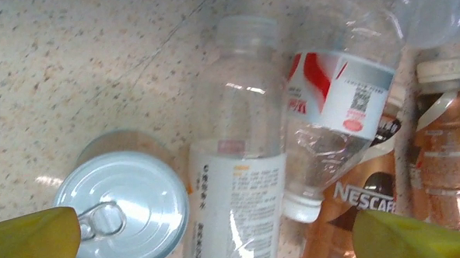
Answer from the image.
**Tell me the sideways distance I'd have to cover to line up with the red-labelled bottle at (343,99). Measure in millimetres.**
Right: 81 millimetres.

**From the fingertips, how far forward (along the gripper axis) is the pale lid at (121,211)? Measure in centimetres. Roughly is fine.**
6 centimetres.

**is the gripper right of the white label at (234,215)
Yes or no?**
No.

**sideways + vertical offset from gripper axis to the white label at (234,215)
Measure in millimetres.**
Right: 12 millimetres; down: 64 millimetres.

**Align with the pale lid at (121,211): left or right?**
Left.

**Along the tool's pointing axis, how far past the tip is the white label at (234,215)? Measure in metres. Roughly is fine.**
0.07 metres.

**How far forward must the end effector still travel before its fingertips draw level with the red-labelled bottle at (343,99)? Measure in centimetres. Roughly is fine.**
11 centimetres.

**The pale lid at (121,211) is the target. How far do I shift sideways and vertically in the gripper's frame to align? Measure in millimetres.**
Left: 53 millimetres; down: 54 millimetres.

